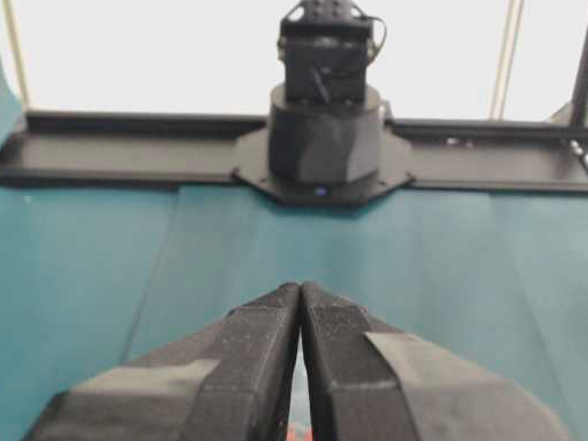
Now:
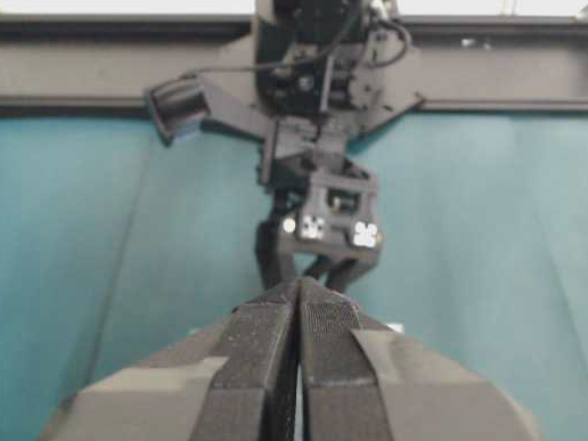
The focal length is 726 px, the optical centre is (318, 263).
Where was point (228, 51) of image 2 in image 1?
[245, 140]
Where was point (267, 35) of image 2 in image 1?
[279, 119]
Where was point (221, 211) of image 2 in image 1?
[235, 259]
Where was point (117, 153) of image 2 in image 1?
[145, 215]
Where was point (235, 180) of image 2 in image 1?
[248, 237]
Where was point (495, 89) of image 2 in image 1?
[476, 175]
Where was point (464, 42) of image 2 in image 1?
[449, 141]
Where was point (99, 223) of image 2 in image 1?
[127, 267]
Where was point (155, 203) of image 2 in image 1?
[177, 252]
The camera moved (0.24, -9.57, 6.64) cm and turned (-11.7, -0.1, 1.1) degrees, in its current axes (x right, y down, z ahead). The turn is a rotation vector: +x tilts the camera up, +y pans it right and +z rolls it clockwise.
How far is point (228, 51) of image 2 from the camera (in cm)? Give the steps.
Match in image 1: (245, 140)
Lens distortion: small
Corrected for the turn = (245, 140) rotated by (11.7, 0.1, -1.1) degrees = (238, -19)
Disparity in y = -19 - 51 = -70 px
Pixels from centre = -19 - 263 = -282 px
Depth = (focal length × move down - pixels from centre × move ahead) / disparity = (726 × (-9.57) - (-282) × 6.64) / (-70) = (-6947.82 - (-1872.48)) / (-70) = -5075.34 / (-70) = 72.5 cm
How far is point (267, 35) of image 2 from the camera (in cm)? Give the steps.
Match in image 1: (279, 119)
Lens distortion: small
Corrected for the turn = (279, 119) rotated by (11.7, 0.1, -1.1) degrees = (273, -43)
Disparity in y = -43 - 35 = -78 px
Pixels from centre = -43 - 263 = -306 px
Depth = (focal length × move down - pixels from centre × move ahead) / disparity = (726 × (-9.57) - (-306) × 6.64) / (-78) = (-6947.82 - (-2031.84)) / (-78) = -4915.98 / (-78) = 63.0 cm
